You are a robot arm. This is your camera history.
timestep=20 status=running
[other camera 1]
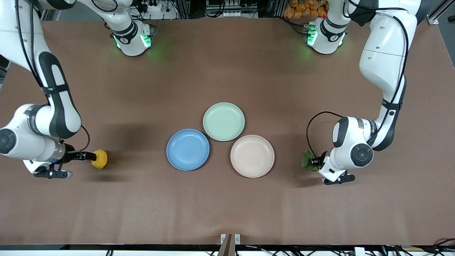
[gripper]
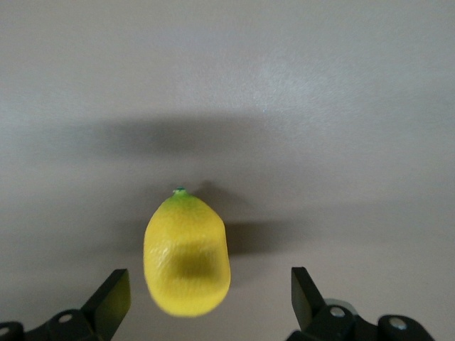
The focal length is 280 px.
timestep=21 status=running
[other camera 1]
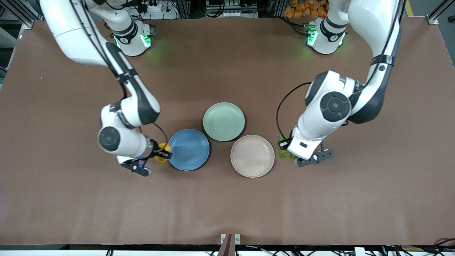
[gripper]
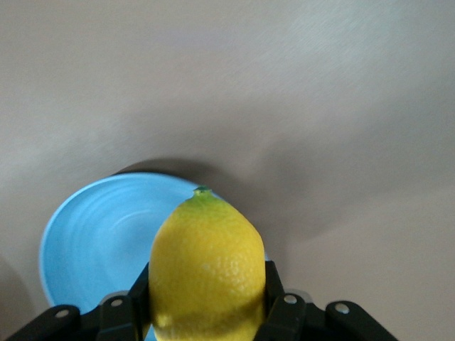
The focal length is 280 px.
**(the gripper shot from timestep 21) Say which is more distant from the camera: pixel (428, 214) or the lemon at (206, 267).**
My answer is pixel (428, 214).

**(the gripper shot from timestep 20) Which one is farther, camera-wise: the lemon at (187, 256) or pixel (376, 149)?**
Pixel (376, 149) is deeper.

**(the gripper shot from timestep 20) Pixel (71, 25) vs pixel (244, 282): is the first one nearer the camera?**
Yes

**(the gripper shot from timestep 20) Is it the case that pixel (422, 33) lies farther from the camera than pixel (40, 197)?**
No

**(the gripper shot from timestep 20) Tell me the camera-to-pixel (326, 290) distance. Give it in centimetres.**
23.9 centimeters.

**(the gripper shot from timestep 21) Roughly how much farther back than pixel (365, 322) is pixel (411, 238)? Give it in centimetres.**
Close to 13.2 centimeters.

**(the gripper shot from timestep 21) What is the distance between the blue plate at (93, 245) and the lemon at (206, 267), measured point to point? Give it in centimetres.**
roughly 17.7 centimeters

